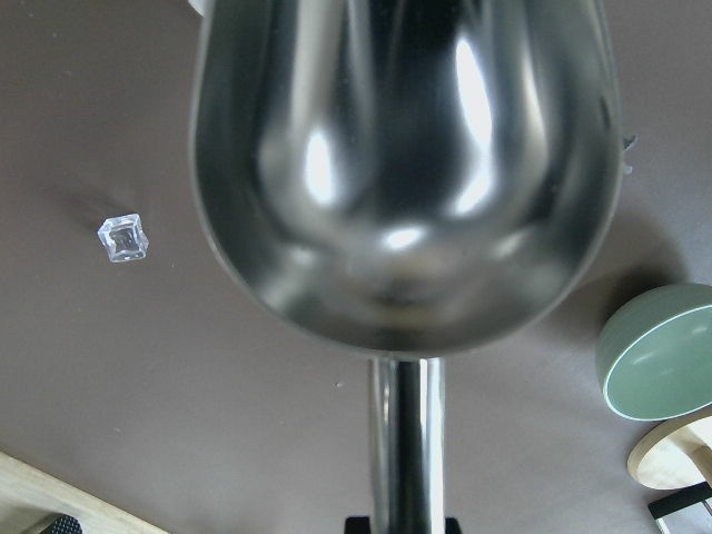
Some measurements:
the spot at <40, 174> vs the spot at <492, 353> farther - The spot at <492, 353>.
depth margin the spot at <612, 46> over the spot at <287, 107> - 19.0 cm.
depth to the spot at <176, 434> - 46.1 cm.
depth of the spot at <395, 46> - 12.2 cm.
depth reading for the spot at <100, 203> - 32.6 cm.
